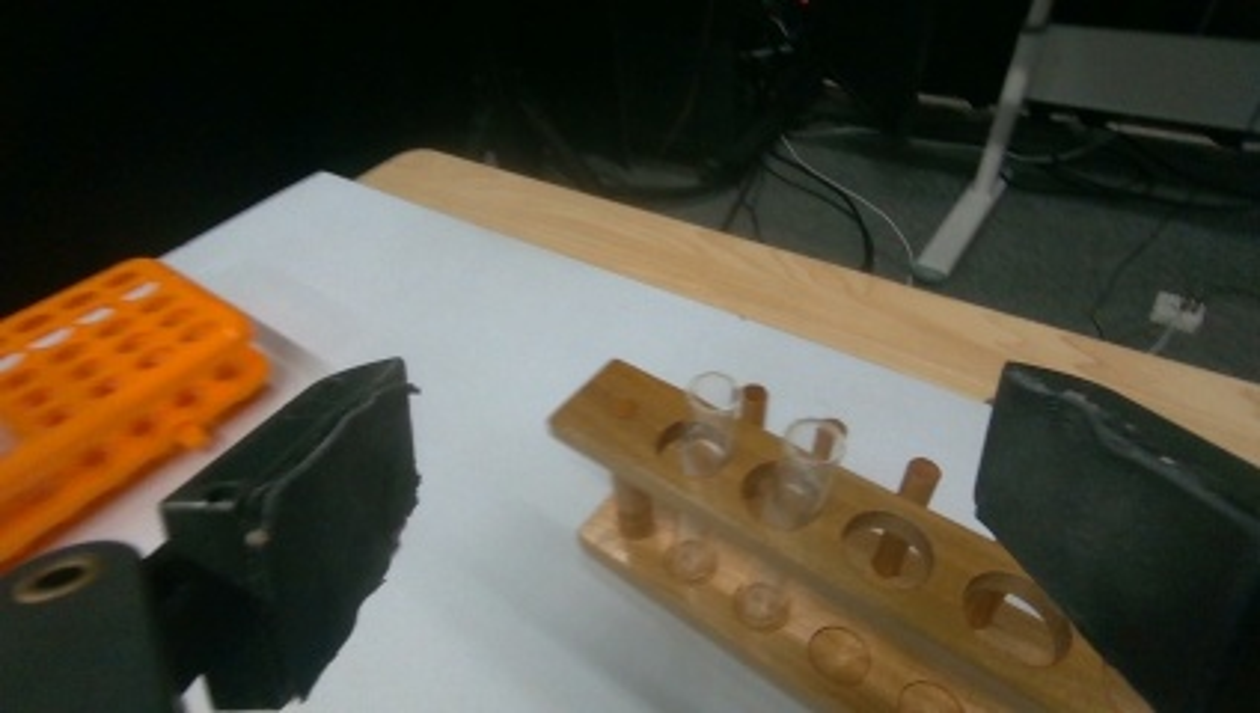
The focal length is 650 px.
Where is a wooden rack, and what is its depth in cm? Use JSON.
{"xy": [919, 628], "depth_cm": 15.1}
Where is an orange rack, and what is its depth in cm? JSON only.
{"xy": [132, 363], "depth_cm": 30.7}
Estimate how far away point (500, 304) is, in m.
0.39
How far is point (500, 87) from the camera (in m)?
1.48
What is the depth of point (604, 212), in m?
0.50
